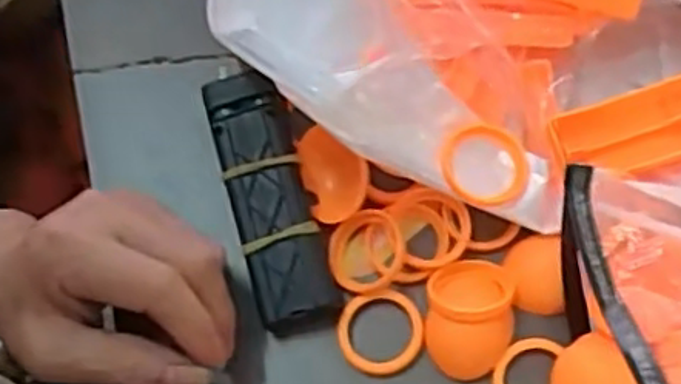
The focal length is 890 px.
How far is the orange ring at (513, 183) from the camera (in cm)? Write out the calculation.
Edge pixels: (440, 166), (529, 166)
True span ≈ 3.7 cm
Span in pixels = 529 - 440 = 89 px
Distance = focal length · true span / span in pixels = 890 · 3.7 / 89 = 37.0 cm
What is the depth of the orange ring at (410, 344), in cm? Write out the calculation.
Edge pixels: (384, 289), (384, 378)
True span ≈ 3.6 cm
Span in pixels = 378 - 289 = 89 px
Distance = focal length · true span / span in pixels = 890 · 3.6 / 89 = 36.0 cm
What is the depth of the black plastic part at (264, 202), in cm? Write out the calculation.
Edge pixels: (236, 74), (307, 329)
True span ≈ 11.1 cm
Span in pixels = √((307 - 236)² + (329 - 74)²) = 265 px
Distance = focal length · true span / span in pixels = 890 · 11.1 / 265 = 37.3 cm
